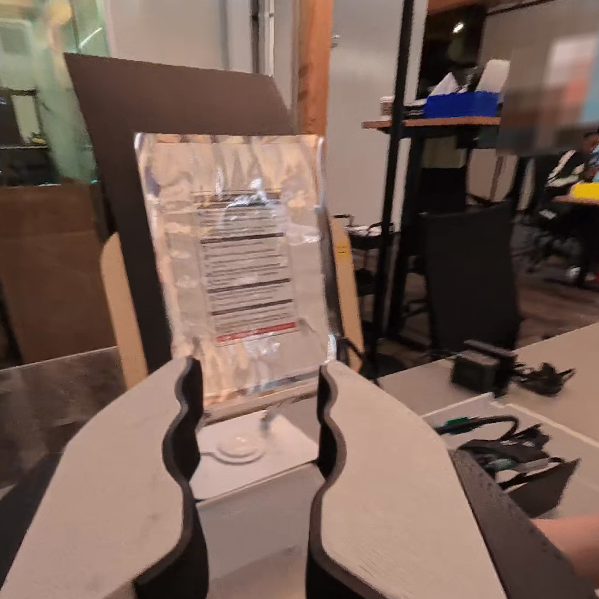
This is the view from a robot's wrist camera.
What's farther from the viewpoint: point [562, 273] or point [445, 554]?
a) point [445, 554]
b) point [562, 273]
b
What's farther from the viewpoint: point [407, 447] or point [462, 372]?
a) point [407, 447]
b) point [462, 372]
b
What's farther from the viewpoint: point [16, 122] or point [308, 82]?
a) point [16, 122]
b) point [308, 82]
a
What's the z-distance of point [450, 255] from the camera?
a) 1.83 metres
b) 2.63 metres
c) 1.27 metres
c
